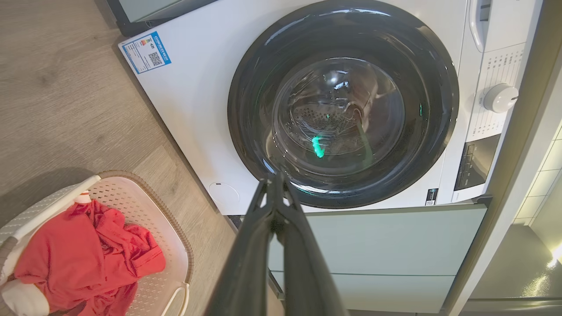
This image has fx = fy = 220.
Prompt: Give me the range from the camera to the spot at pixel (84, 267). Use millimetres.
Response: 345

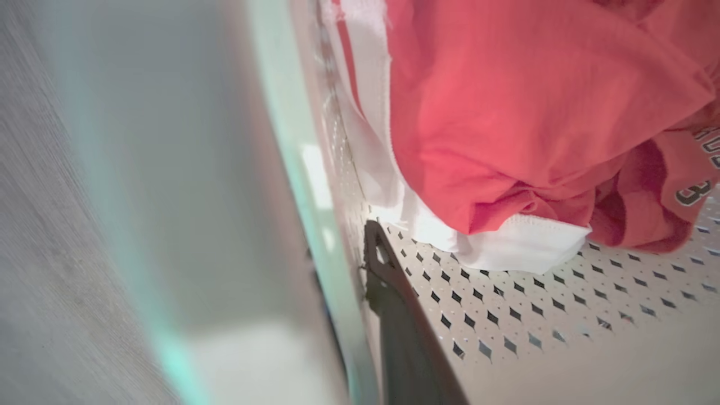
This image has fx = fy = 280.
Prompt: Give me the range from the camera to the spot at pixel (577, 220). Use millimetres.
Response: 151

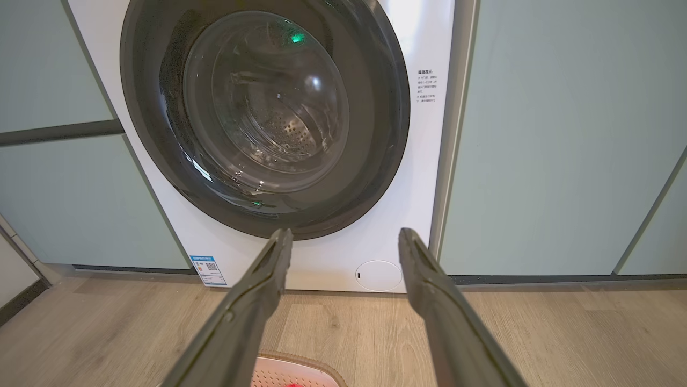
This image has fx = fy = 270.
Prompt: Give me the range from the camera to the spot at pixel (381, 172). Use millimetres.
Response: 468

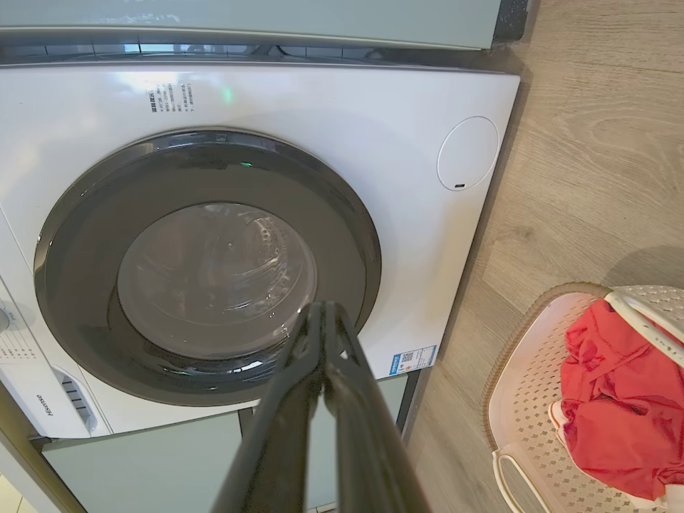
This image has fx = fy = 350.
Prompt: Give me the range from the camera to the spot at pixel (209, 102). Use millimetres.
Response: 415

